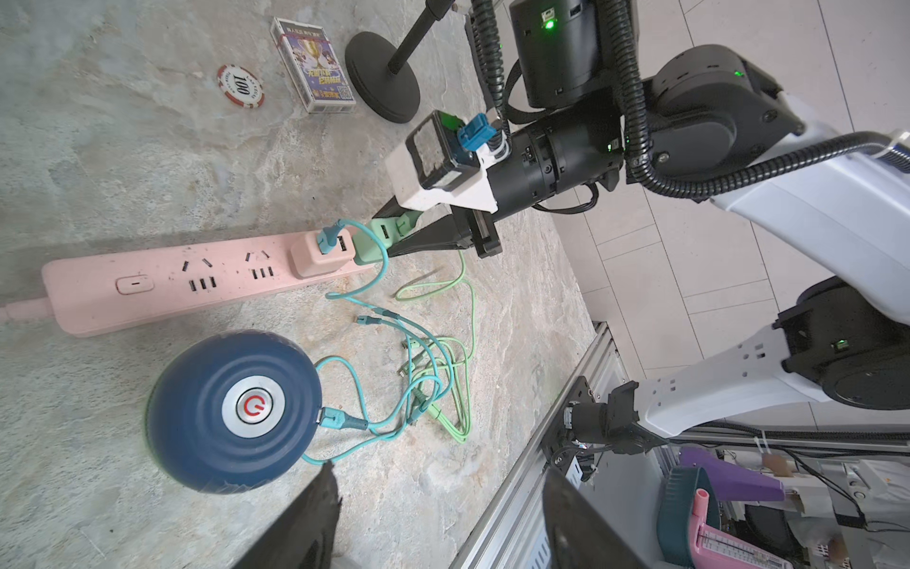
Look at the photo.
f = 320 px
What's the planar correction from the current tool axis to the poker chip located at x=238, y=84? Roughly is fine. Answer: 0.20 meters to the left and 0.12 meters up
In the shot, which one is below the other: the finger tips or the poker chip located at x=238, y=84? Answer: the finger tips
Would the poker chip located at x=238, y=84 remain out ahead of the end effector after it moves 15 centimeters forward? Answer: yes
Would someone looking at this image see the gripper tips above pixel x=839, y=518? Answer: yes
